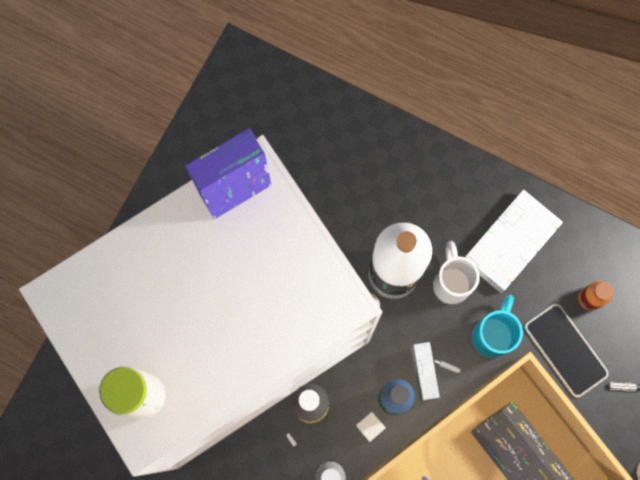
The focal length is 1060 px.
Tell me how far into the scene the mug at 455,277 sits, measured from the camera. Use meters.
Answer: 1.87
Estimate depth: the point at 368,235. Use meters.
Answer: 1.89
Give me the range from the camera to the phone at 566,350. Use meters.
Answer: 1.84
Guess how far the box at 513,241 is from the lens. Use meters.
Answer: 1.84
Which one's nearer, the point at 521,42 or the point at 562,324?
Answer: point at 562,324
I want to know how far the box at 513,241 is from the mug at 455,277. Use meters.
Answer: 0.12
Tell me how far into the scene the point at 388,177 sits, measured from the camera. Use meters.
Answer: 1.91
Based on this photo, what's the distance between the point at 521,42 and the phone at 566,350 in meters?
Answer: 1.23
